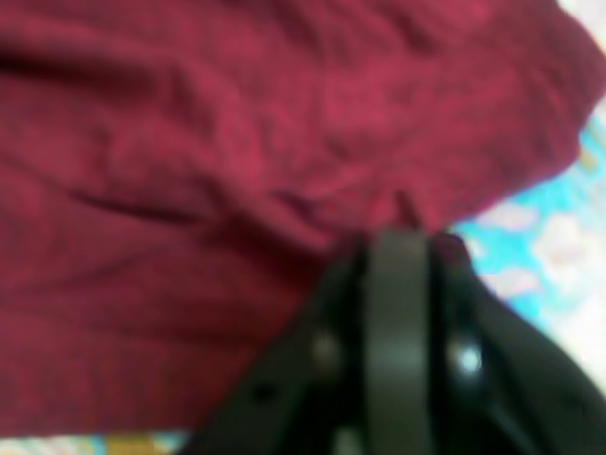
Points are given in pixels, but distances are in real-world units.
Can you measure the spot at pixel 63,250 to the spot at pixel 109,355? Tell me briefly. Around 2.1 centimeters.
How far is the spot at pixel 158,395 from the spot at pixel 517,366? Tell me briefly. approx 7.5 centimeters
Estimate the camera's range to the spot at pixel 158,395. Tell me briefly. The spot at pixel 158,395 sits about 13.5 centimeters away.
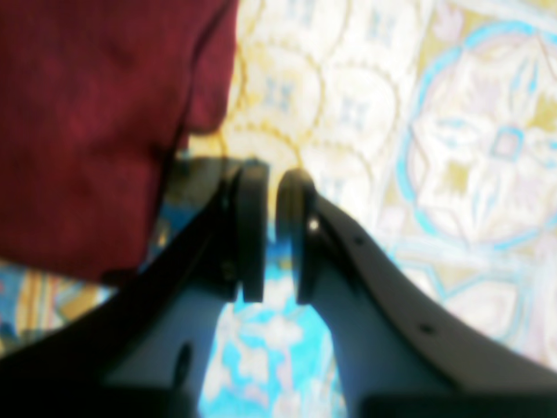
Can you measure the spot at pixel 53,224 to the spot at pixel 238,69? Tell me briefly. Around 8.5 centimeters.
How far is the spot at pixel 232,18 from the spot at pixel 398,67? Tell me briefly. approx 6.1 centimeters
Estimate the camera's range to the spot at pixel 232,18. Tell me briefly. The spot at pixel 232,18 sits about 10.5 centimeters away.
